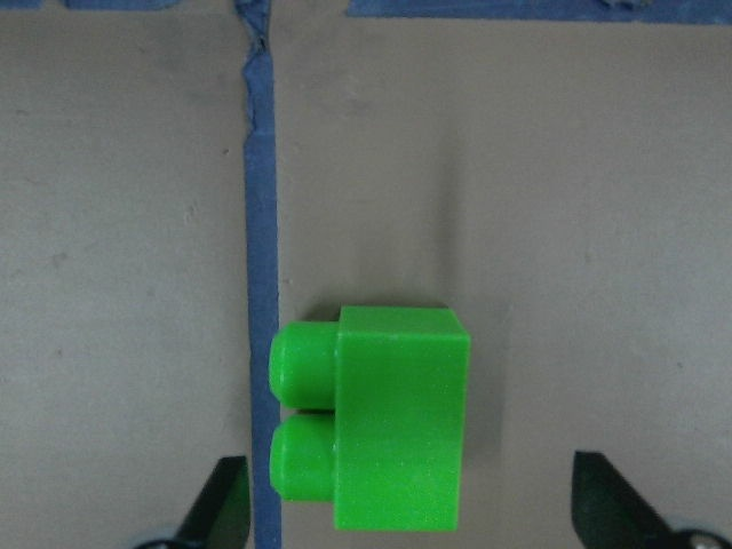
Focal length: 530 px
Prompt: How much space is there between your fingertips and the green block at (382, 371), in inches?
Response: Around 1.3 inches

